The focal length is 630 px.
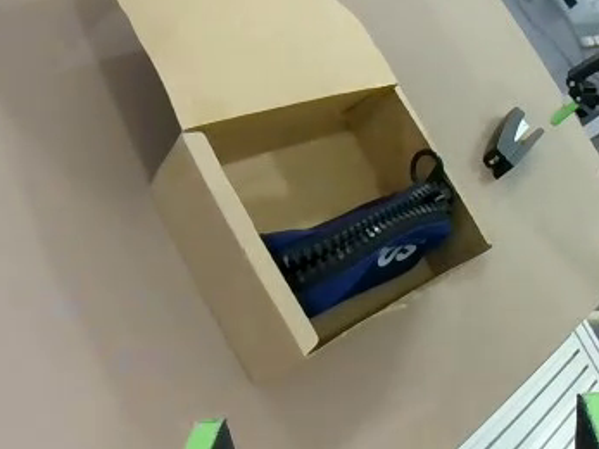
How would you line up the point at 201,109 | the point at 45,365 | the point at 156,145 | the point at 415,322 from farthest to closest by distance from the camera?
the point at 415,322
the point at 156,145
the point at 201,109
the point at 45,365

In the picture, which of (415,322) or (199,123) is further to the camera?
(415,322)

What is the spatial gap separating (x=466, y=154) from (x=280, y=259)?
1.244 feet

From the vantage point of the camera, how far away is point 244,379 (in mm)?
477

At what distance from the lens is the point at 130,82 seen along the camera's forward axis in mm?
537

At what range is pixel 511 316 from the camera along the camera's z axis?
653 mm

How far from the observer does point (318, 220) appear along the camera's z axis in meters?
0.578

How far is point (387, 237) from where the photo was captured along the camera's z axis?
18.24 inches

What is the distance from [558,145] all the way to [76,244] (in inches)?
27.05

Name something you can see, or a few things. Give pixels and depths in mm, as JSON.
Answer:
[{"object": "box", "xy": [232, 278], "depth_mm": 449}, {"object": "stapler", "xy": [515, 140], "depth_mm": 749}, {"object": "pouch", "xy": [361, 244], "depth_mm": 451}]

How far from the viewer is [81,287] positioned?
1.456ft

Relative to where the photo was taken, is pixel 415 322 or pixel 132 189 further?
pixel 415 322

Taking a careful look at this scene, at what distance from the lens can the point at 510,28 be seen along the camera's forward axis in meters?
0.929

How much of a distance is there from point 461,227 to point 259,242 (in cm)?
22.2

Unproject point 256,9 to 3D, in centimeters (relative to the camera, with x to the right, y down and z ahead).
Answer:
(-4.3, -19.2, 54.2)

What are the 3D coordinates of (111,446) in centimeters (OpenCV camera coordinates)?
(-13.4, 15.1, 40.5)

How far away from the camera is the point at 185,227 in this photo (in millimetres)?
476

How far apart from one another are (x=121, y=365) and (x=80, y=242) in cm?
9.7
